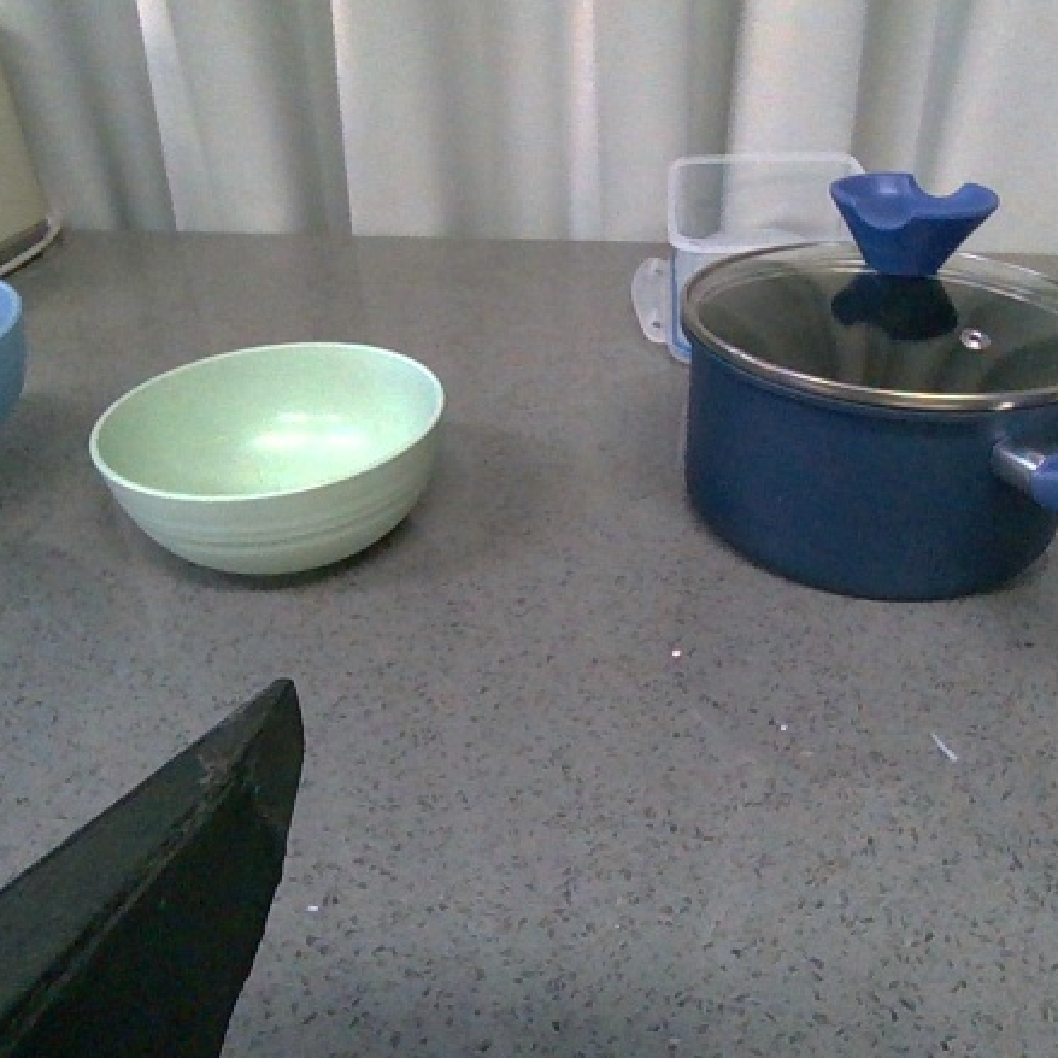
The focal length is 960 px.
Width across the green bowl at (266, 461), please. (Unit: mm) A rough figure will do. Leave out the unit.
125
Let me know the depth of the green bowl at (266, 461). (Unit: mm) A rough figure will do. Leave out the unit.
440
